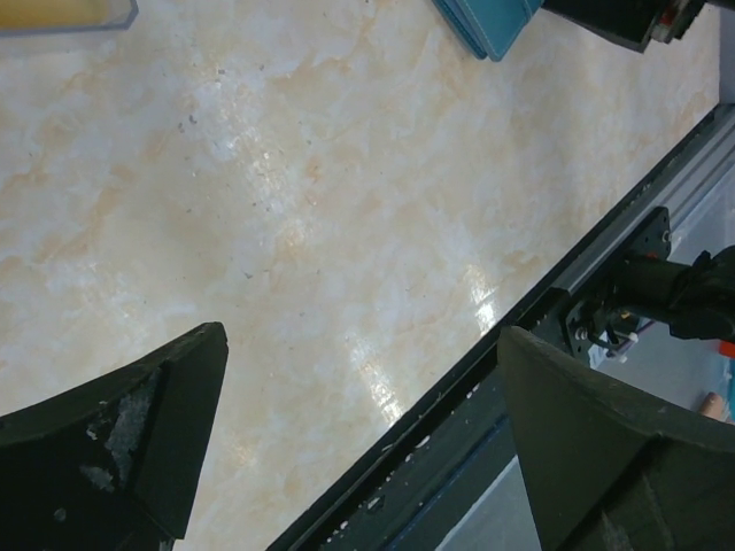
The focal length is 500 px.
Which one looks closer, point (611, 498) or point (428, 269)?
point (611, 498)

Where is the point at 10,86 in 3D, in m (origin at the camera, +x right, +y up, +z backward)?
(-0.145, 0.077, -0.197)

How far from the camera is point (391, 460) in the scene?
1.312 ft

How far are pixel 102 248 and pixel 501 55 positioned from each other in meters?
0.266

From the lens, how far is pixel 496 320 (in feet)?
1.426

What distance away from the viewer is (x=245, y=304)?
285 mm

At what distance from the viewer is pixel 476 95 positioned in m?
0.353

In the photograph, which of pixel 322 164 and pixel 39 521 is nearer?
pixel 39 521

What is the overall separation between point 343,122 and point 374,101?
2.6cm

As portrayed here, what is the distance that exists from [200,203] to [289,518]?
23.1 cm

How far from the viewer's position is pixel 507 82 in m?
0.368

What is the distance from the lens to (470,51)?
33.8cm

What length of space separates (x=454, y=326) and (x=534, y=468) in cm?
28.6

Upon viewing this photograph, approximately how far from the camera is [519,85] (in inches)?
14.82

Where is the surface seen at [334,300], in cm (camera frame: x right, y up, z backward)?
(-2.1, -1.6, -32.3)

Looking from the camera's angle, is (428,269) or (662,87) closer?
(428,269)

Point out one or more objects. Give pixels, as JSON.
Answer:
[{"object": "clear box", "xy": [126, 17]}]

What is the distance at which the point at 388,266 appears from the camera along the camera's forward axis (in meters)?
0.344
